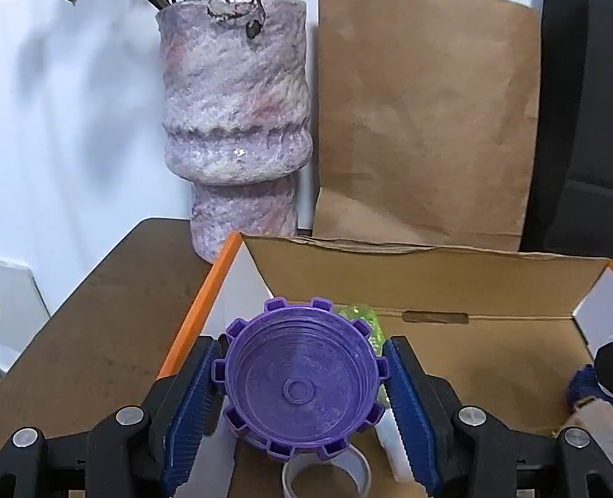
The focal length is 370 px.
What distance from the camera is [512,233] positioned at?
309mm

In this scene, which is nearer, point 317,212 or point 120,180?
point 317,212

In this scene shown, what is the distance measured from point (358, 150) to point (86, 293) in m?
0.28

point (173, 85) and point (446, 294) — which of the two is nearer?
point (173, 85)

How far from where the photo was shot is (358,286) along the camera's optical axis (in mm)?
283

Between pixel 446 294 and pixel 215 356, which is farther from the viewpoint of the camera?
pixel 446 294

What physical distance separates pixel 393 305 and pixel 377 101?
0.17 metres

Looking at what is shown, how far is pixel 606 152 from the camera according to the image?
0.737ft

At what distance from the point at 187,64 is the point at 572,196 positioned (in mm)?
316

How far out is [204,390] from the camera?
9.7 cm

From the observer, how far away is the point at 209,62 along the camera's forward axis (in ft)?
0.76

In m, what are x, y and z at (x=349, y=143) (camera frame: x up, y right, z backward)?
(0.094, 0.038, -0.321)

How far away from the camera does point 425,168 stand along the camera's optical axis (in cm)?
30.3

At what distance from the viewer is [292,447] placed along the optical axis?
0.10 metres

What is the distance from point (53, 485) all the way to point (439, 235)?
32.4 cm

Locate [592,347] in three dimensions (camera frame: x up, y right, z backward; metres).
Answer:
(-0.084, 0.243, -0.241)

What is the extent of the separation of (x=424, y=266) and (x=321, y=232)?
11.8 centimetres

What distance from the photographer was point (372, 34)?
0.27m

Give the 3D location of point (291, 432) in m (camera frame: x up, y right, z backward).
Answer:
(-0.054, -0.004, -0.101)

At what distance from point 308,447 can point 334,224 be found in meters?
0.27

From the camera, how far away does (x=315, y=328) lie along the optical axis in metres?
0.12

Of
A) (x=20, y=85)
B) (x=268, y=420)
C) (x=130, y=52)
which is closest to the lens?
(x=268, y=420)

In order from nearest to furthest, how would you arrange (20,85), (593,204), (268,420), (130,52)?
(268,420)
(593,204)
(130,52)
(20,85)
